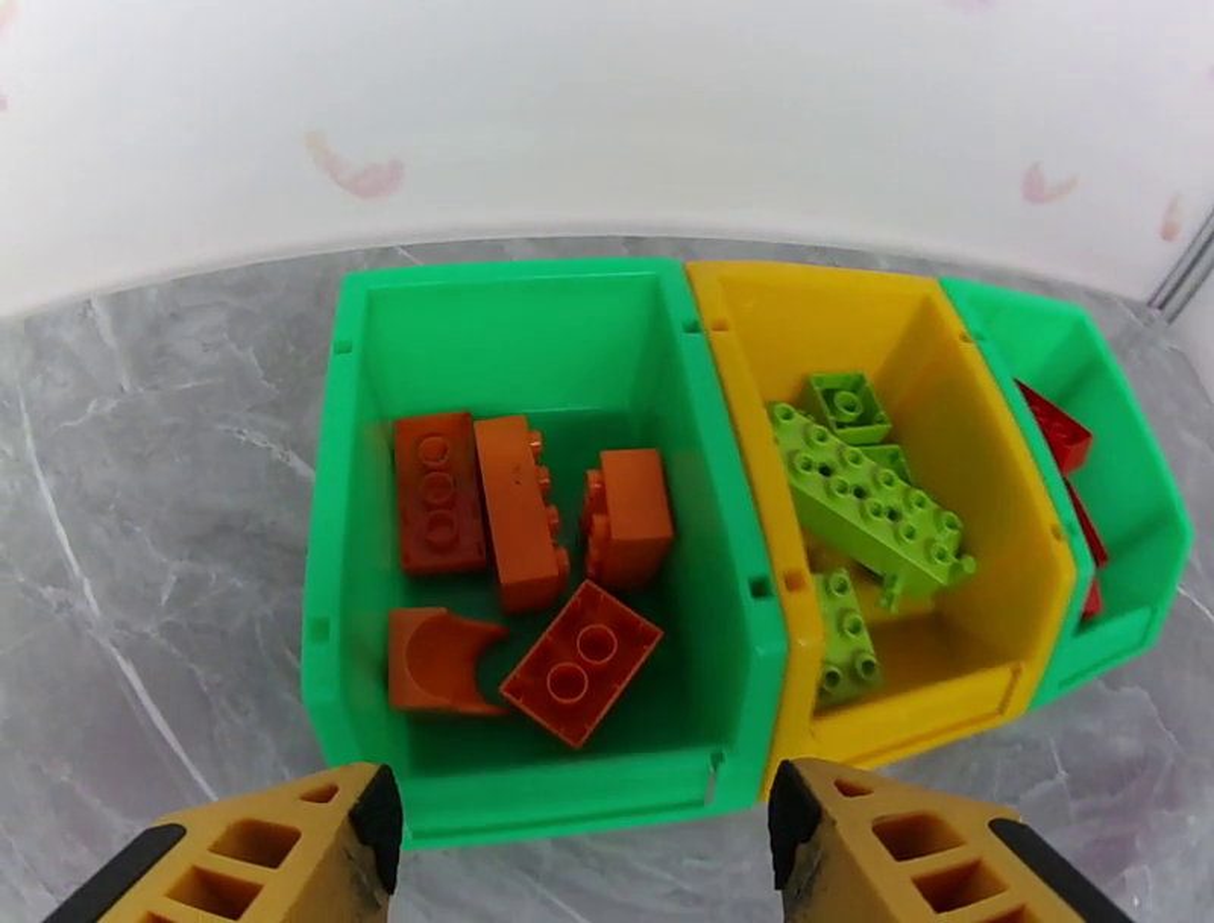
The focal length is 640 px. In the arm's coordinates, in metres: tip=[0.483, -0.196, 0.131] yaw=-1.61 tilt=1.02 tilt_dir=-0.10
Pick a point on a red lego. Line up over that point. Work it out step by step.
Red lego: pixel (571, 677)
Spot straight below the gripper: (564, 804)
Gap right in the picture ≈ 0.003 m
Gap up in the picture ≈ 0.042 m
Picture right, in the arm's axes = (cos(yaw), sin(yaw)) = (cos(-1.61), sin(-1.61)) = (-0.039, -0.999)
Picture up, in the arm's axes = (-sin(yaw), cos(yaw)) = (0.999, -0.039)
Move = gap right × picture right + gap up × picture up = 0.003 × (-0.039, -0.999) + 0.042 × (0.999, -0.039) = (0.042, -0.005) m
Goal = tip + move = (0.483, -0.196) + (0.042, -0.005) = (0.525, -0.201) m
Distance to move = √(0.042² + (-0.005)²) = 0.042 m
Lined up to begin with (within 0.02 m)? 0.042 ≥ 0.02, so no
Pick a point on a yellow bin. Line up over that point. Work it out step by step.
Yellow bin: pixel (962, 655)
Spot straight below the gripper: (564, 804)
Gap right in the picture ≈ 0.165 m
Gap up in the picture ≈ 0.047 m
Picture right, in the arm's axes = (cos(yaw), sin(yaw)) = (cos(-1.61), sin(-1.61)) = (-0.039, -0.999)
Picture up, in the arm's axes = (-sin(yaw), cos(yaw)) = (0.999, -0.039)
Move = gap right × picture right + gap up × picture up = 0.165 × (-0.039, -0.999) + 0.047 × (0.999, -0.039) = (0.041, -0.167) m
Goal = tip + move = (0.483, -0.196) + (0.041, -0.167) = (0.524, -0.363) m
Distance to move = √(0.041² + (-0.167)²) = 0.172 m
Lined up to begin with (within 0.02 m)? 0.172 ≥ 0.02, so no
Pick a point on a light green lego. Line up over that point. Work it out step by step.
Light green lego: pixel (849, 498)
Spot straight below the gripper: (564, 804)
Gap right in the picture ≈ 0.102 m
Gap up in the picture ≈ 0.102 m
Picture right, in the arm's axes = (cos(yaw), sin(yaw)) = (cos(-1.61), sin(-1.61)) = (-0.039, -0.999)
Picture up, in the arm's axes = (-sin(yaw), cos(yaw)) = (0.999, -0.039)
Move = gap right × picture right + gap up × picture up = 0.102 × (-0.039, -0.999) + 0.102 × (0.999, -0.039) = (0.098, -0.106) m
Goal = tip + move = (0.483, -0.196) + (0.098, -0.106) = (0.581, -0.302) m
Distance to move = √(0.098² + (-0.106)²) = 0.144 m
Lined up to begin with (within 0.02 m)? 0.144 ≥ 0.02, so no
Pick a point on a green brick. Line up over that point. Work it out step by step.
Green brick: pixel (841, 398)
Spot straight below the gripper: (564, 804)
Gap right in the picture ≈ 0.122 m
Gap up in the picture ≈ 0.164 m
Picture right, in the arm's axes = (cos(yaw), sin(yaw)) = (cos(-1.61), sin(-1.61)) = (-0.039, -0.999)
Picture up, in the arm's axes = (-sin(yaw), cos(yaw)) = (0.999, -0.039)
Move = gap right × picture right + gap up × picture up = 0.122 × (-0.039, -0.999) + 0.164 × (0.999, -0.039) = (0.159, -0.128) m
Goal = tip + move = (0.483, -0.196) + (0.159, -0.128) = (0.642, -0.324) m
Distance to move = √(0.159² + (-0.128)²) = 0.204 m
Lined up to begin with (within 0.02 m)? 0.204 ≥ 0.02, so no
